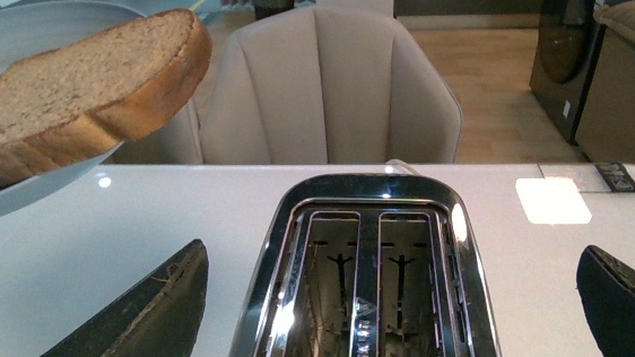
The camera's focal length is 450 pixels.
Along the gripper's pointing direction, the silver two-slot toaster at [372, 311] lies ahead of the fingertips by 108 millimeters.
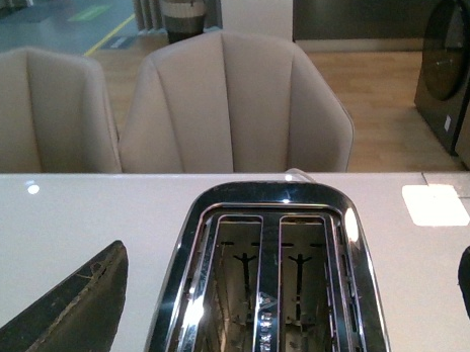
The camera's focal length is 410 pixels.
Along the gripper's pointing direction, the toaster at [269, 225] lies ahead of the fingertips by 190 millimeters.
